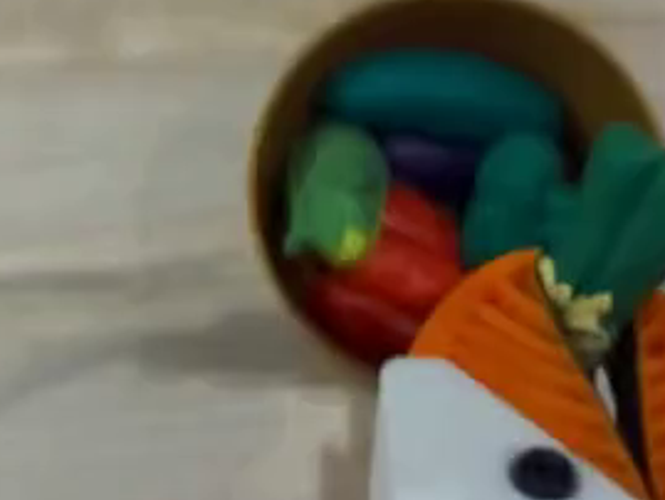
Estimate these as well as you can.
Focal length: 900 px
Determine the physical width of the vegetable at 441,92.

3.2 centimeters

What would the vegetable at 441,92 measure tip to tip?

8.5 centimeters

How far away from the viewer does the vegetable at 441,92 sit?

31.7 centimeters

